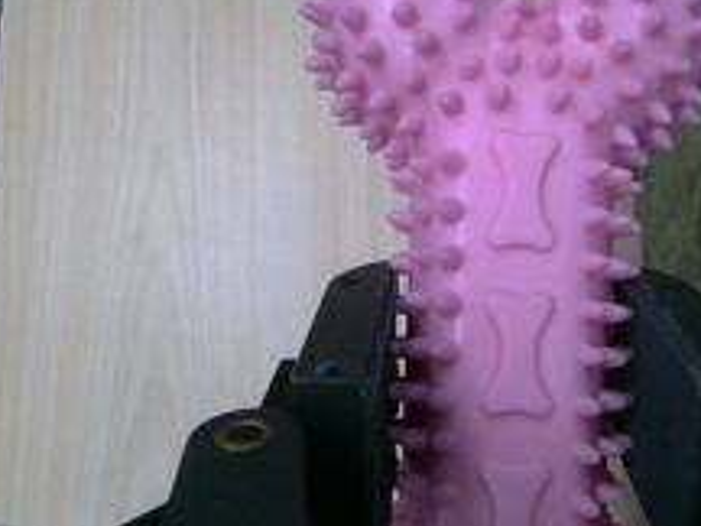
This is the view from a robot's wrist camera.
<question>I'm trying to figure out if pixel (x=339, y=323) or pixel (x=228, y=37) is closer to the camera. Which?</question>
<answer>Pixel (x=339, y=323), it seems.</answer>
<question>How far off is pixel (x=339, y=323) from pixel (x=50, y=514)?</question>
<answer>It comes to 21.1 cm.</answer>
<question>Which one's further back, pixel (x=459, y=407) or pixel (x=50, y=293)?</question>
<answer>That's pixel (x=50, y=293).</answer>
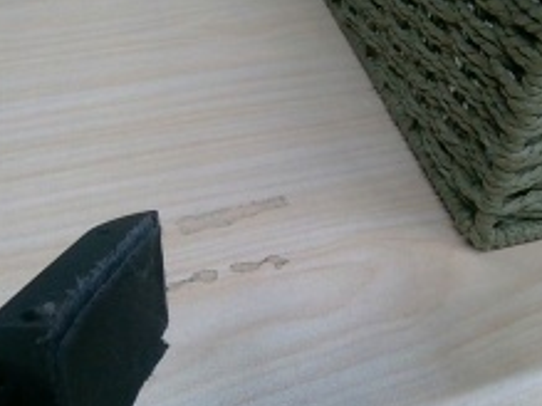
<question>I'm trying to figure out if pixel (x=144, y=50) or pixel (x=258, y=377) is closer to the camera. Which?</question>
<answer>Pixel (x=258, y=377), it seems.</answer>
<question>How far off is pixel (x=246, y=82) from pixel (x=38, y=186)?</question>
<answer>It comes to 10.2 cm.</answer>
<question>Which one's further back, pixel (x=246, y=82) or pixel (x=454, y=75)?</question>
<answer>That's pixel (x=246, y=82).</answer>
